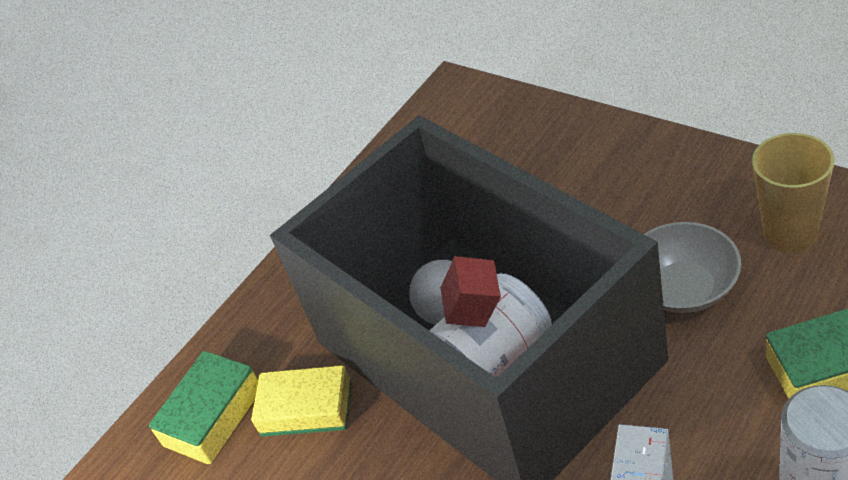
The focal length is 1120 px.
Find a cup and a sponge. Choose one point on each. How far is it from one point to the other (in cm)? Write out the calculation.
Cup: pixel (792, 204), depth ≈ 106.2 cm
Sponge: pixel (302, 401), depth ≈ 109.0 cm
Gap across the image ≈ 50.7 cm
Depth gap = 109.0 − 106.2 = 2.8 cm
Straight-line distance = √(gap across the image² + depth gap²) = √(50.7² + 2.8²) = 50.8 cm
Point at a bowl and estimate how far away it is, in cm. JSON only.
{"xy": [695, 265], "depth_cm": 113.4}
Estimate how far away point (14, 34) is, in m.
3.057
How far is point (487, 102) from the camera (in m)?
1.381
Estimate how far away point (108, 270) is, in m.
2.334
